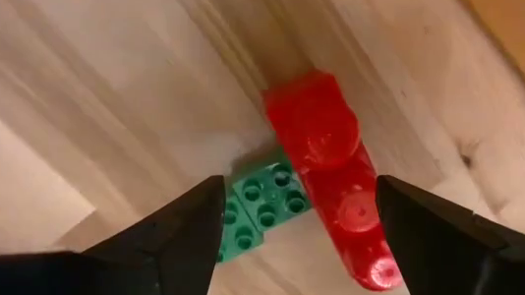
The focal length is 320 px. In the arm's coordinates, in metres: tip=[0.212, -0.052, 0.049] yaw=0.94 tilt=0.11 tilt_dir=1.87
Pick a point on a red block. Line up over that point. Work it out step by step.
Red block: at (332, 177)
Where the gripper would land: (297, 165)
Error right in the picture ≈ 0.014 m
Error up in the picture ≈ -0.004 m
Picture right, in the arm's axes = (cos(yaw), sin(yaw)) = (cos(0.94), sin(0.94)) = (0.590, 0.808)
Picture up, in the arm's axes = (-sin(yaw), cos(yaw)) = (-0.808, 0.590)
Move = error right × picture right + error up × picture up = 0.014 × (0.590, 0.808) + (-0.004) × (-0.808, 0.590) = (0.011, 0.009) m
Goal = tip + move = (0.212, -0.052) + (0.011, 0.009) = (0.223, -0.043) m
Length of the move = √(0.011² + 0.009²) = 0.014 m
Lined up already (within 0.02 m)? 0.014 < 0.02, so yes
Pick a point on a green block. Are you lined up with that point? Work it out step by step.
Green block: at (263, 206)
Where the gripper would land: (297, 165)
Error right in the picture ≈ -0.013 m
Error up in the picture ≈ -0.030 m
Picture right, in the arm's axes = (cos(yaw), sin(yaw)) = (cos(0.94), sin(0.94)) = (0.590, 0.808)
Picture up, in the arm's axes = (-sin(yaw), cos(yaw)) = (-0.808, 0.590)
Move = error right × picture right + error up × picture up = -0.013 × (0.590, 0.808) + (-0.030) × (-0.808, 0.590) = (0.017, -0.028) m
Goal = tip + move = (0.212, -0.052) + (0.017, -0.028) = (0.229, -0.080) m
Length of the move = √(0.017² + (-0.028)²) = 0.033 m
Lined up (within 0.02 m)? 0.033 ≥ 0.02, so no
